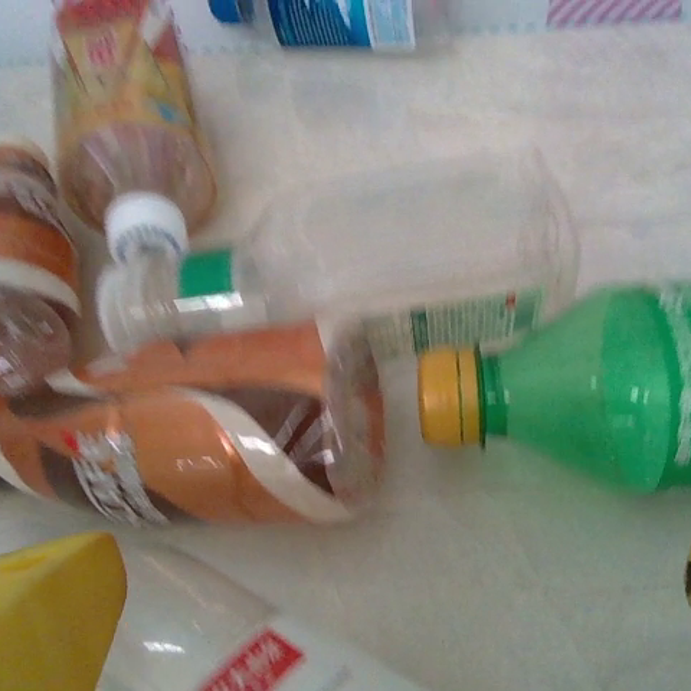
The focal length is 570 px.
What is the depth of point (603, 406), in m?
0.148
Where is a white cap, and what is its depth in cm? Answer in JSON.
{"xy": [144, 222], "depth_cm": 22.1}
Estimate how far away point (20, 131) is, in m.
0.356
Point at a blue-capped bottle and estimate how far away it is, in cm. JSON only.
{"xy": [370, 25], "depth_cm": 33.4}
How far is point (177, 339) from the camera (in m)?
0.171
